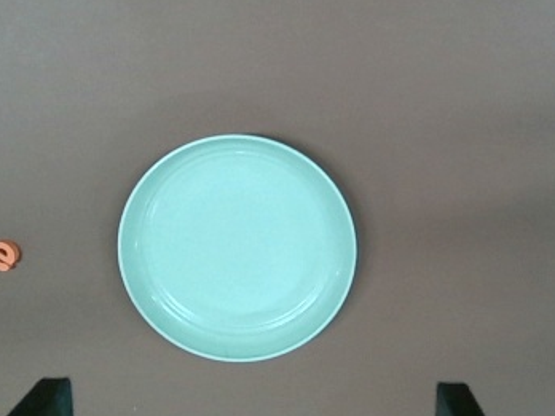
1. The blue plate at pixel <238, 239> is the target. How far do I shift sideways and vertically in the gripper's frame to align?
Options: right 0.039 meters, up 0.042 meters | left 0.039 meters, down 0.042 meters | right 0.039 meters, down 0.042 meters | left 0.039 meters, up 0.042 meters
left 0.039 meters, down 0.042 meters
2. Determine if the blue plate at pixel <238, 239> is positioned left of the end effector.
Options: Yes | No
Yes
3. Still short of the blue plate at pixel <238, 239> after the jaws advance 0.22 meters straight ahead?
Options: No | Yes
Yes
